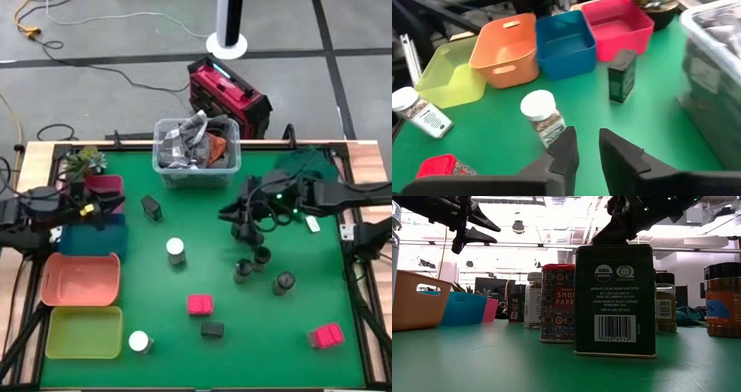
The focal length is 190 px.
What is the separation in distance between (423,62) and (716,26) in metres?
0.692

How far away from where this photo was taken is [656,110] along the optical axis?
1.126ft

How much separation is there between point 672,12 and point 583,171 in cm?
41.6

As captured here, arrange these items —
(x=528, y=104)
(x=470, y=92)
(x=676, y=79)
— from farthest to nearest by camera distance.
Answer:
(x=470, y=92) → (x=676, y=79) → (x=528, y=104)

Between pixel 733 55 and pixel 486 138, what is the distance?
389mm

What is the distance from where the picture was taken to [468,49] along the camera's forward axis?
21.28 inches

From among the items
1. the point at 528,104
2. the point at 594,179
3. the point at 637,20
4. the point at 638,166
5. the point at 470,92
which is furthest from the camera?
the point at 637,20

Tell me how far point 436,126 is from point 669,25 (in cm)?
58.9

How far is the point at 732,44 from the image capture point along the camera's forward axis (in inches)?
8.02

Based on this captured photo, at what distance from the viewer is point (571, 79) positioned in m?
0.436

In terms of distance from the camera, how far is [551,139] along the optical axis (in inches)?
11.31

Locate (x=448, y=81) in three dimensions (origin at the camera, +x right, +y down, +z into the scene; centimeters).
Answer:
(-31.3, -4.5, 51.6)

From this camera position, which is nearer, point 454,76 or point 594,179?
point 594,179

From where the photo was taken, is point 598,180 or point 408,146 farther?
point 408,146

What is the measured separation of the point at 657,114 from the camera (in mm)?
337

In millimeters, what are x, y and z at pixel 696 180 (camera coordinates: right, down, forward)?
(24, 15, 35)

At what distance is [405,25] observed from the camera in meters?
0.499

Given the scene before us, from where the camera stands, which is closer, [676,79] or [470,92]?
[676,79]

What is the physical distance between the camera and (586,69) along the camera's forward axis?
42.4 centimetres

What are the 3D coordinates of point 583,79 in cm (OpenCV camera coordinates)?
(3.8, -4.1, 43.0)

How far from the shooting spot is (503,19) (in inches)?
20.88

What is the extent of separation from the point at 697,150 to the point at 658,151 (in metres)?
0.056

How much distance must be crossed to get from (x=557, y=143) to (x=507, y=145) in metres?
0.297
